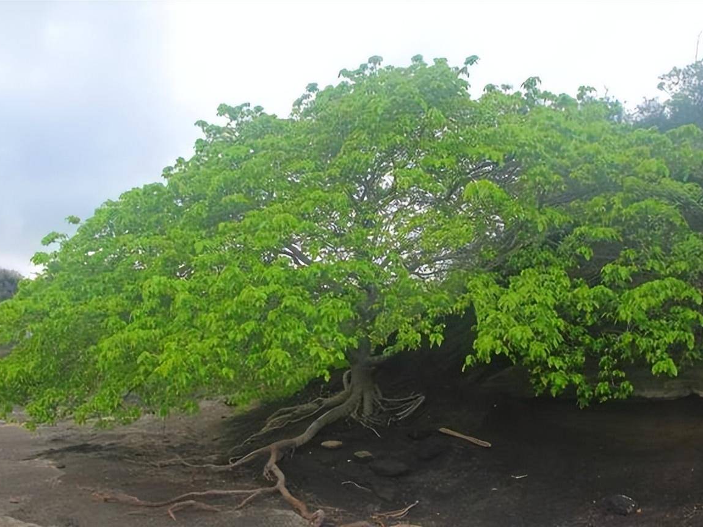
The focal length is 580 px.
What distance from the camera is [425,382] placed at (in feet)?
40.6

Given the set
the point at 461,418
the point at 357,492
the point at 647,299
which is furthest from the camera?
the point at 461,418

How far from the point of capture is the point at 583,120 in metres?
10.1

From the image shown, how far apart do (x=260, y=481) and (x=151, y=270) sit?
3790mm

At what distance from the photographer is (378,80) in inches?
392

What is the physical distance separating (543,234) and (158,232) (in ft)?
20.7

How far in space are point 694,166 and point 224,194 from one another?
25.9 feet

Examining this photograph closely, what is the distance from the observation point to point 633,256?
26.5ft

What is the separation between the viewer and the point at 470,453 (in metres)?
9.63

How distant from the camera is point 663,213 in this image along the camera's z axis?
824cm

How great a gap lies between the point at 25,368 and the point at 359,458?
539 centimetres

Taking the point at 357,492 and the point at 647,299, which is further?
the point at 357,492

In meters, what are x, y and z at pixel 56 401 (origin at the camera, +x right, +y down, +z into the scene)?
(-4.51, 2.11, 8.97)

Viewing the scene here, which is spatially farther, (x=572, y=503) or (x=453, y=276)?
(x=453, y=276)

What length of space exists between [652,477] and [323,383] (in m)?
8.35

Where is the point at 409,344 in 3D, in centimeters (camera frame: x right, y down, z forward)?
(85, 119, 852)

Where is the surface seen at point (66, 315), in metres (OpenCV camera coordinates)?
(-3.98, 0.72, 8.20)

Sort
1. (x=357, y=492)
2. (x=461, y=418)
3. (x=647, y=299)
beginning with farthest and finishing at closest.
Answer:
(x=461, y=418), (x=357, y=492), (x=647, y=299)

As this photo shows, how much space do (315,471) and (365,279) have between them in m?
3.61

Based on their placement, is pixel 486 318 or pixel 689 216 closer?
pixel 486 318

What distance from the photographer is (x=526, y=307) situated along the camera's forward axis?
7.59 m

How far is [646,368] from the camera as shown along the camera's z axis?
28.2 ft

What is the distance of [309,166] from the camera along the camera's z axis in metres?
8.99
